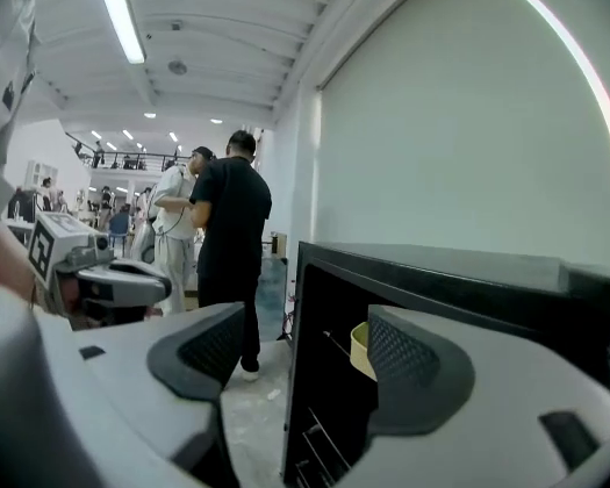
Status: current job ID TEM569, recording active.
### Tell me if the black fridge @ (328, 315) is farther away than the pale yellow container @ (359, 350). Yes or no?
Yes.

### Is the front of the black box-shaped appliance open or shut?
Open

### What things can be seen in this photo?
There are two gripper jaws, an open black cabinet-like appliance with a yellow item inside, several people, ceiling lights, a railing and another gripper-like device.

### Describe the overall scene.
A gripper's two jaws reach toward a black box-shaped appliance with a yellow item inside. Nearby, two people stand close together, one in dark clothes and one in light clothes. Behind them is a busy, bright white indoor space with an upper level and more people.

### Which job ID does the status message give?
TEM569

